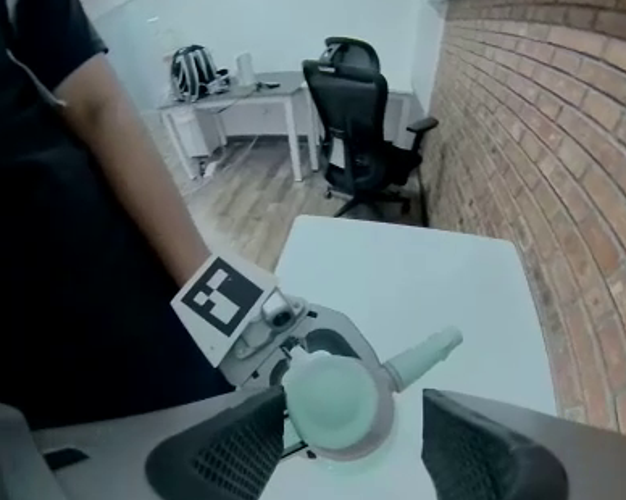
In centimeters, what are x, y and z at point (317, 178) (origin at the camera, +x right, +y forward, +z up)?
(2.7, 220.6, 65.5)

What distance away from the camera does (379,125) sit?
3.558 feet

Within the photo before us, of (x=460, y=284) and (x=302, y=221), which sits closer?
(x=460, y=284)

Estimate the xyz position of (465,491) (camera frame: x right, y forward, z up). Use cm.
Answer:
(4.6, 4.6, -7.7)

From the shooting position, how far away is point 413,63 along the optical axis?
1.692m

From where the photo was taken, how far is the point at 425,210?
168.6cm

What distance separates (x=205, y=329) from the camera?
18.0 centimetres

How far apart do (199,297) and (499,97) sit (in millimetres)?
1053

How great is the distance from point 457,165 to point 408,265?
882 mm

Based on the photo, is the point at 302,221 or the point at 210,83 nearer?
the point at 302,221

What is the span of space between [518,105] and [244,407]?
0.925 m

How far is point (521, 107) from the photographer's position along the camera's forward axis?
1.683ft

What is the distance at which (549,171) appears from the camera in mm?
405

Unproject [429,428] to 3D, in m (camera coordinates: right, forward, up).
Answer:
(0.042, 0.070, -0.066)

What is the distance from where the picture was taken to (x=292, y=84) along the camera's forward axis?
185.0 centimetres

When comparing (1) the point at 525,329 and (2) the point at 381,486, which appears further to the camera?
(1) the point at 525,329

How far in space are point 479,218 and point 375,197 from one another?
3.270 ft

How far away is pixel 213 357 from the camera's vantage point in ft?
0.563

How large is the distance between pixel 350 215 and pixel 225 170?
4.896 ft

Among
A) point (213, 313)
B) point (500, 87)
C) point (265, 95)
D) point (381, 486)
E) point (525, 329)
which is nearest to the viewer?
point (213, 313)

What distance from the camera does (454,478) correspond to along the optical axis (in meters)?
0.052

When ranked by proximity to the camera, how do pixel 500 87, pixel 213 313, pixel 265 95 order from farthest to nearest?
pixel 265 95, pixel 500 87, pixel 213 313

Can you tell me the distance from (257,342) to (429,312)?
377mm
